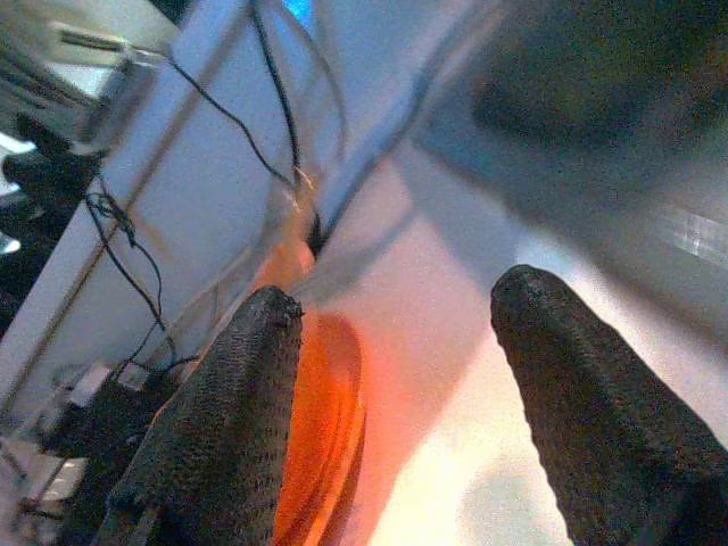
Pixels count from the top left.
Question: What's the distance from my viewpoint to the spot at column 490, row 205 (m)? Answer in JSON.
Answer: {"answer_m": 0.236}

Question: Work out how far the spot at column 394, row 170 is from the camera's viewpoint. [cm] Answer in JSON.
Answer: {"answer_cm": 43.1}

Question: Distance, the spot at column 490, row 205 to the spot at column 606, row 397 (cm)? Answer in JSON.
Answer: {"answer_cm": 18.3}

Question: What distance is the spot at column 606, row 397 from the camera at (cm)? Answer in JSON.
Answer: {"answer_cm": 6.4}

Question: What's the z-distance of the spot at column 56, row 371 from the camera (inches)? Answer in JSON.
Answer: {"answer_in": 23.7}

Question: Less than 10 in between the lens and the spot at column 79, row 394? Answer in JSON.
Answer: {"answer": false}

